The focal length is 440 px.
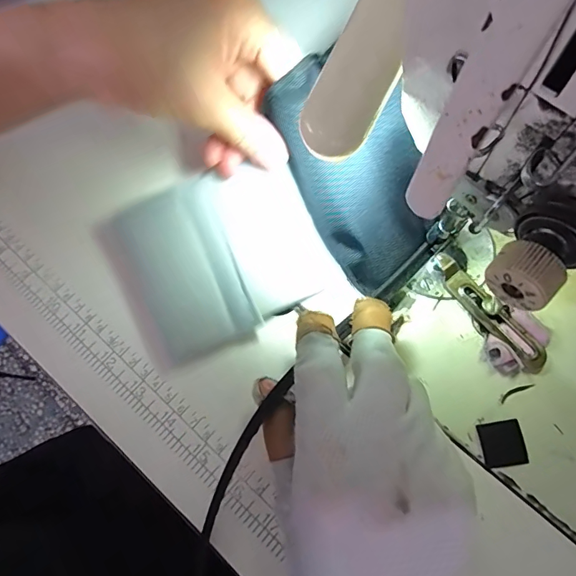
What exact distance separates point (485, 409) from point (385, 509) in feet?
0.350

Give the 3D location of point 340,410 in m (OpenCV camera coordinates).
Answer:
(0.021, 0.048, 0.173)

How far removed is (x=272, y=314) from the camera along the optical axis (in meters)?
0.256

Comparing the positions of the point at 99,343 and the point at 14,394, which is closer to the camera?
the point at 99,343

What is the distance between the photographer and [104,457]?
39.3cm

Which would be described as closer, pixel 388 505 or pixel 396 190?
pixel 388 505

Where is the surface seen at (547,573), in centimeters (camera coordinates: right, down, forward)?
(12.4, 13.6, 20.6)

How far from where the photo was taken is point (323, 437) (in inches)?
6.61

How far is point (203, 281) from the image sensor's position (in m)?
0.253

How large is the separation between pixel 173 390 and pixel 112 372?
0.038 m

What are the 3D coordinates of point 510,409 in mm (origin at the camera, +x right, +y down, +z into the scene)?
(118, 64, 232)

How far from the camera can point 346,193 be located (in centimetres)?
25.3

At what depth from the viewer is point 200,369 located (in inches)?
9.73

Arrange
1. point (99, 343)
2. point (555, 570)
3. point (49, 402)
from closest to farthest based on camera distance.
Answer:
point (555, 570), point (99, 343), point (49, 402)

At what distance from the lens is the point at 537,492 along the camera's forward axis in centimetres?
21.8

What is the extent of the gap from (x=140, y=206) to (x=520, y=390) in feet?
0.775

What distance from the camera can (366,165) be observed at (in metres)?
0.247

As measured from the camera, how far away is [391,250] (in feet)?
0.828

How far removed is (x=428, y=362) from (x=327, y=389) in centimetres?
8.9

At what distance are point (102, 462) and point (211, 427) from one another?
207 millimetres

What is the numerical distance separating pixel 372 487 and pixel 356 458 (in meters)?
0.011

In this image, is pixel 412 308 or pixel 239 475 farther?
pixel 412 308

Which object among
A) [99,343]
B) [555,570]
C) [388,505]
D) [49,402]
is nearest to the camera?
[388,505]
